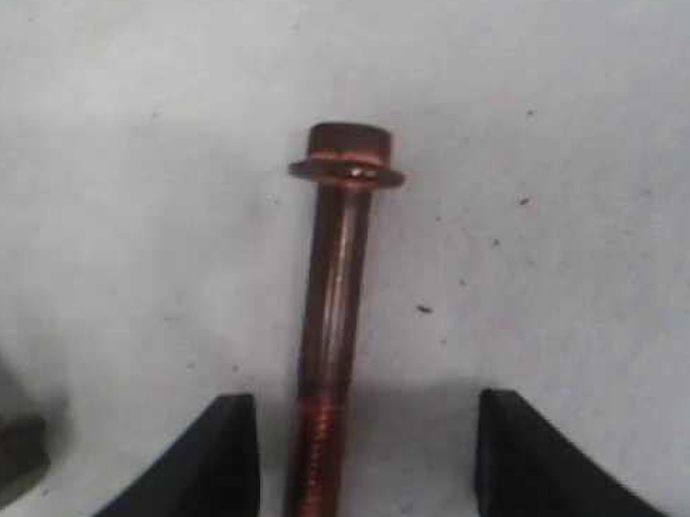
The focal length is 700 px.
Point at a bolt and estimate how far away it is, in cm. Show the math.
Pixel: (335, 342)
Edge pixels: (340, 491), (347, 122)
Apparent size = sqrt((347 - 340)^2 + (491 - 122)^2) = 369 px
Physical size: about 6.8 cm
Depth = focal length * physical size / apparent size = 700 * 6.8 / 369 = 12.9 cm
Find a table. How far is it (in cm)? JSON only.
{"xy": [611, 157], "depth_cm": 13.6}
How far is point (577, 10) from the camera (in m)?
0.138
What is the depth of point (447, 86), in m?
0.139
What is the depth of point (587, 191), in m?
0.135
